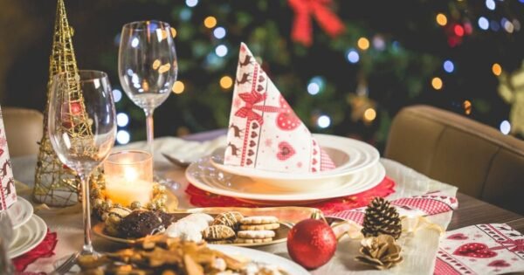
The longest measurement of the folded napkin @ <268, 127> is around 0.19 m.
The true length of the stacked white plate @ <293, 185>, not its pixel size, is 0.27 m.
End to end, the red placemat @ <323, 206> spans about 0.28 m.
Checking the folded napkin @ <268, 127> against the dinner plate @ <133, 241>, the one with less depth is the dinner plate.
